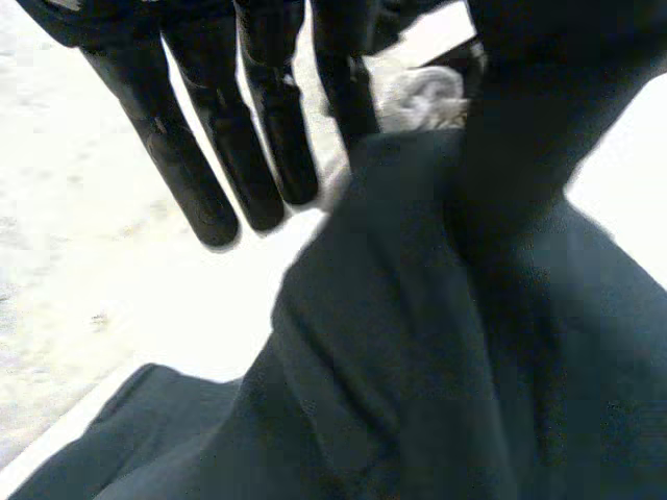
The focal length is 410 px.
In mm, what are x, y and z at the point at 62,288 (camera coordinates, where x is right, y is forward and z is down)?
(-378, 563, 48)

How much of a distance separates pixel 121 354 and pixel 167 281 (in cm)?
13.4

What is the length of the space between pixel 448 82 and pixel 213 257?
1.621 feet

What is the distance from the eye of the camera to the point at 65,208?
58.5cm

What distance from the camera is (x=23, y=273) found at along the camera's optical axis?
53.4cm

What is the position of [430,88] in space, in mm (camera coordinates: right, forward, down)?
(122, 516, -210)

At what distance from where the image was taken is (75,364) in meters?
0.557

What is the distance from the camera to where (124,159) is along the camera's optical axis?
665 mm

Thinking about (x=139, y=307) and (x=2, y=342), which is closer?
(x=2, y=342)

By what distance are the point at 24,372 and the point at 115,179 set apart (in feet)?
0.994

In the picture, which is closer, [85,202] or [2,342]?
[2,342]

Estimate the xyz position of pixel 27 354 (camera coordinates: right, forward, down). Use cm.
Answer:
(-39.4, 52.0, 13.0)

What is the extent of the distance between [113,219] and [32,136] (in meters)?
0.151

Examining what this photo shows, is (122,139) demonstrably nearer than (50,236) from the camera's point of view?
No

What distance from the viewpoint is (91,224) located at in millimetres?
608

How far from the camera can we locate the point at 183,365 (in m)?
0.465

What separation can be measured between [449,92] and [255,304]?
37.2cm

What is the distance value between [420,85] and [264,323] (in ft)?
1.130

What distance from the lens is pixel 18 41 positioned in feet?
1.910

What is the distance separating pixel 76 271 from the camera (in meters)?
0.581

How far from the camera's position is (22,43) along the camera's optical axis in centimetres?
58.5
